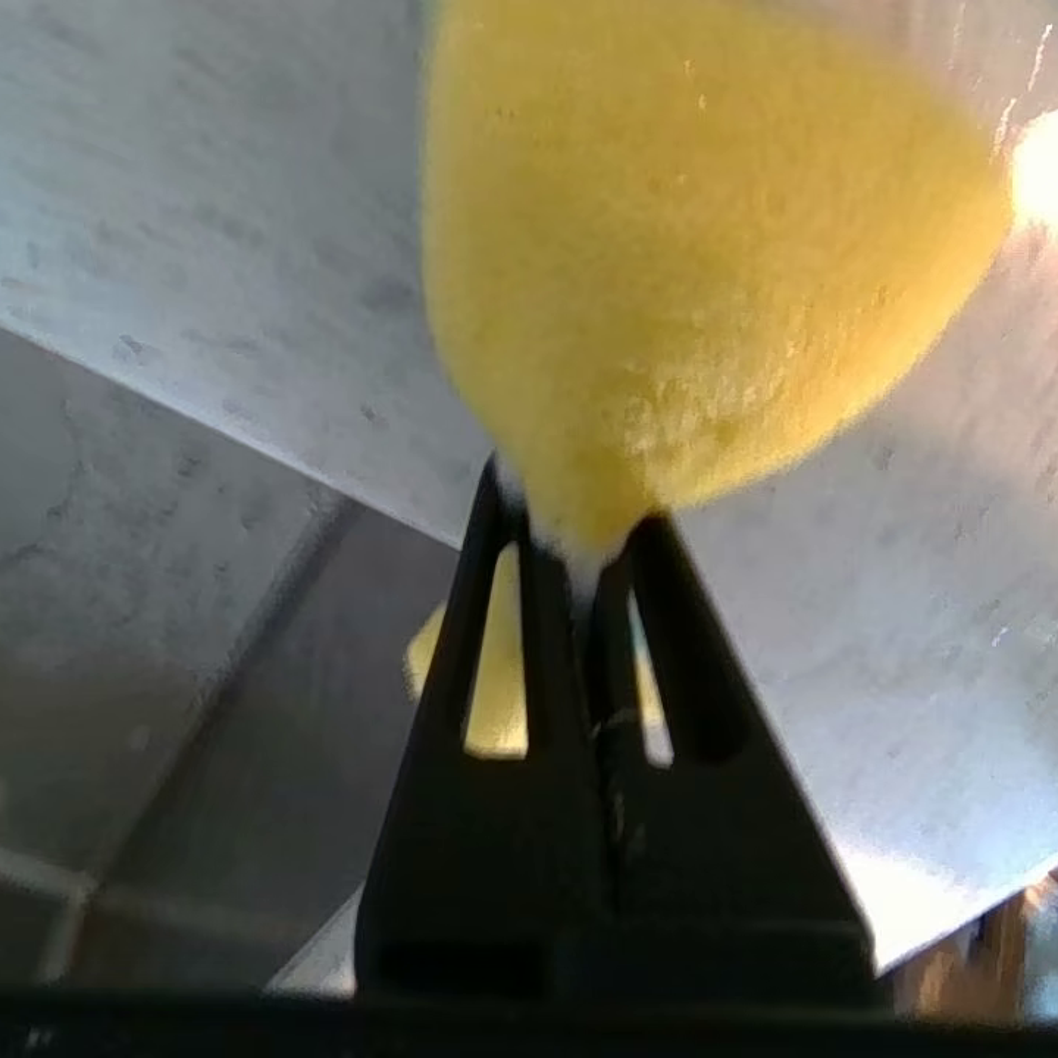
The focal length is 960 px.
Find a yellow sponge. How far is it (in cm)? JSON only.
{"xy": [717, 200], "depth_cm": 9.2}
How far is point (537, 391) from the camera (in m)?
0.098
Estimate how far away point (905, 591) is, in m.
0.151
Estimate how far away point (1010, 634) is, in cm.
15.4
